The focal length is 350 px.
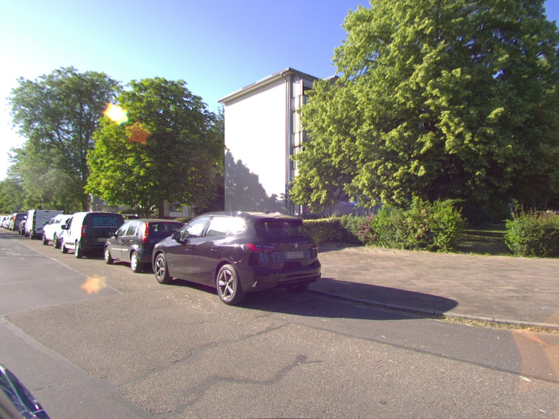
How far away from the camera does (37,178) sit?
4470cm

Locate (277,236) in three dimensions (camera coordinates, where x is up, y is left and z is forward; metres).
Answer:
(-0.44, 0.03, 5.84)

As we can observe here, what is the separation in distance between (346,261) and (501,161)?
7.25 meters

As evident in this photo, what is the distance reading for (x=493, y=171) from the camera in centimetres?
1450

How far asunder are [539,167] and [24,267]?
59.1 ft

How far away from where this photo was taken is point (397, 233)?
13.8 meters

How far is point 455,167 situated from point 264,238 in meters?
11.5

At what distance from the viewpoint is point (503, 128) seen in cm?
1333

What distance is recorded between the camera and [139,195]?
74.0ft

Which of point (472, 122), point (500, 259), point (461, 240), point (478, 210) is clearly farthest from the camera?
point (478, 210)

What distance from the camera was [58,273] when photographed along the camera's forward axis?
31.4ft

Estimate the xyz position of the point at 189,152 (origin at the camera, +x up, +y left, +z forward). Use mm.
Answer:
(3607, 5885, 22846)

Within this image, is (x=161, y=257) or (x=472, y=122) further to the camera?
(x=472, y=122)

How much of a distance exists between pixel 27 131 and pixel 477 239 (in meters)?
50.8

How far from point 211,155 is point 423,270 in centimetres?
2175

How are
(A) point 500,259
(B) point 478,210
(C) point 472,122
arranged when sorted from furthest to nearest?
1. (B) point 478,210
2. (C) point 472,122
3. (A) point 500,259

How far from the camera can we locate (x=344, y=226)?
15.7 metres

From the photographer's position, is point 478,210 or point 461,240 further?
point 478,210

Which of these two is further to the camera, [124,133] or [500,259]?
[124,133]

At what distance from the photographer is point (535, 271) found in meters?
8.63

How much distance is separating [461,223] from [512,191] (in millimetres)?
5331

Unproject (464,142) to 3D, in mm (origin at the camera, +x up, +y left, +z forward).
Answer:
(2545, -7310, 13619)

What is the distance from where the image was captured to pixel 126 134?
2110 cm
